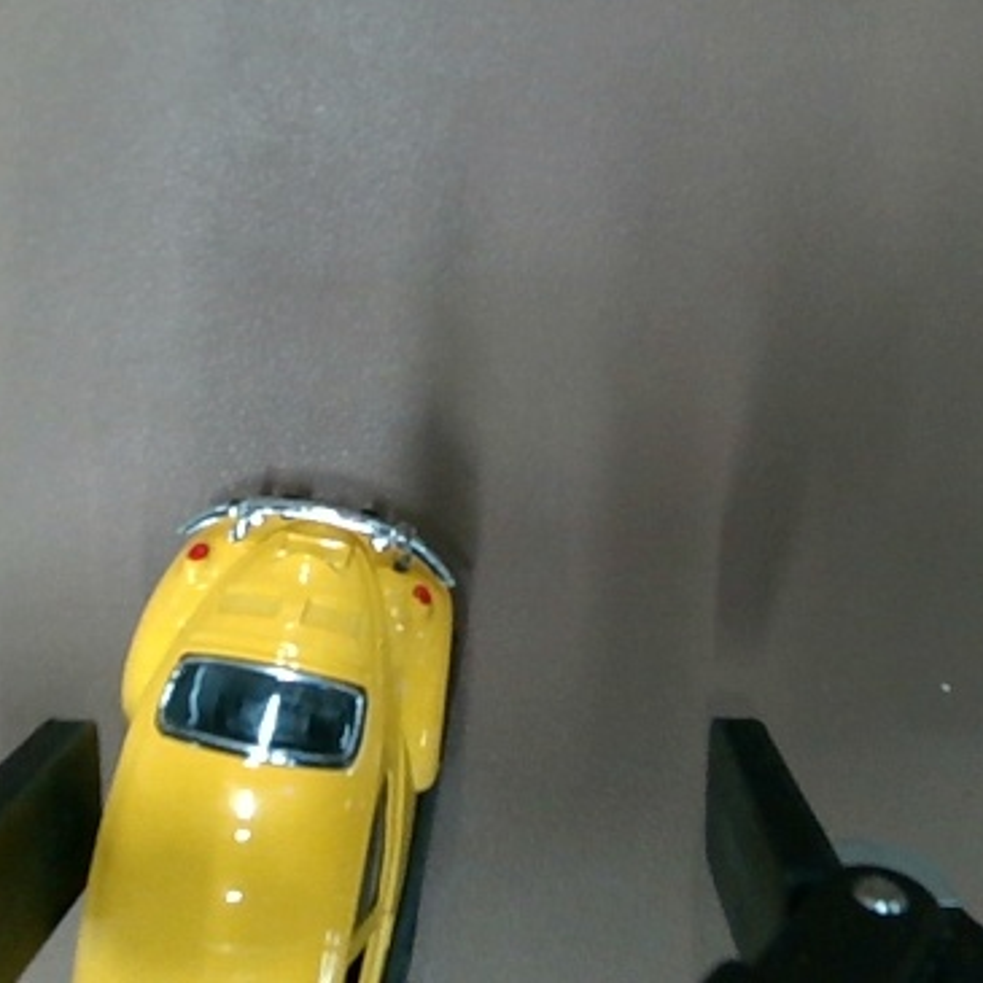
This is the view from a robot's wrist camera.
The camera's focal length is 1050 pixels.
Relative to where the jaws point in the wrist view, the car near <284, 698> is 0.023 m up.
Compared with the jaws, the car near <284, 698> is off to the left.
